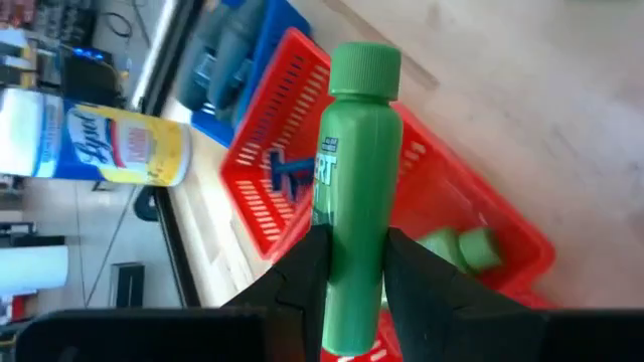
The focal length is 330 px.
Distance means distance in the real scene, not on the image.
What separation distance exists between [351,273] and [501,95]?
183 millimetres

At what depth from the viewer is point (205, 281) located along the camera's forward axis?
0.465m

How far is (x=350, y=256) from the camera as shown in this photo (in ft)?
0.314

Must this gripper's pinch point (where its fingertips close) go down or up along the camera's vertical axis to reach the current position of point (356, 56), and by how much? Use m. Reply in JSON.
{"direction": "up", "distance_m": 0.055}

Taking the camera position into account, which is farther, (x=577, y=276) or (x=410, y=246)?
(x=577, y=276)

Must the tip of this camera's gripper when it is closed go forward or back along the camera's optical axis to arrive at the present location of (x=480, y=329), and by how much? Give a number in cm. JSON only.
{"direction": "back", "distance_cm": 6.0}

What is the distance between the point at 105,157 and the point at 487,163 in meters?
0.470

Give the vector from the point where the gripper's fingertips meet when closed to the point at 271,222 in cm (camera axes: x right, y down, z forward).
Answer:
(-6.0, 1.7, 19.5)

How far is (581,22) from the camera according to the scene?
7.27 inches

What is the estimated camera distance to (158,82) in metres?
0.559

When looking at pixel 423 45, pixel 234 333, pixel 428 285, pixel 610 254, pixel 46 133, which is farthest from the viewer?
pixel 46 133

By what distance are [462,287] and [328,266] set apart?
4.1cm

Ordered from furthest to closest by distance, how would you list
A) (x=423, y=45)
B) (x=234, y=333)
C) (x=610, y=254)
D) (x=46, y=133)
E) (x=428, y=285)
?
(x=46, y=133) > (x=423, y=45) > (x=610, y=254) > (x=428, y=285) > (x=234, y=333)

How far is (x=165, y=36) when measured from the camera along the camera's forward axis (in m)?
0.534

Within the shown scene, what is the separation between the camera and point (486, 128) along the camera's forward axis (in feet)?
0.715

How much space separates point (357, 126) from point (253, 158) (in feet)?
0.838

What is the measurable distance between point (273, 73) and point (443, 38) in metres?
0.140

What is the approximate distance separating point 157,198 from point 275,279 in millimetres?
564

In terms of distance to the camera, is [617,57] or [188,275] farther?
[188,275]

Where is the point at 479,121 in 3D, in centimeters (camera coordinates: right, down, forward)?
(10.6, -4.4, 22.2)

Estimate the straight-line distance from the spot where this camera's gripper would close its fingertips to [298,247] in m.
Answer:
0.028

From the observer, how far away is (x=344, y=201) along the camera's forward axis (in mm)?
94

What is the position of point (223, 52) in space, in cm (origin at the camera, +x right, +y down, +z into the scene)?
(-9.9, -13.0, 31.9)

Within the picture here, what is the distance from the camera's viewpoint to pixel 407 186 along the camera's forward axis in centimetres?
25.7

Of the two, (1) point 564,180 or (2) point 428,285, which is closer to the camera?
(2) point 428,285

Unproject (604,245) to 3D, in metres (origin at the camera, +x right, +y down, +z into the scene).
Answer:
(0.147, 0.032, 0.170)

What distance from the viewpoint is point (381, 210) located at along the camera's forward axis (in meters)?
0.096
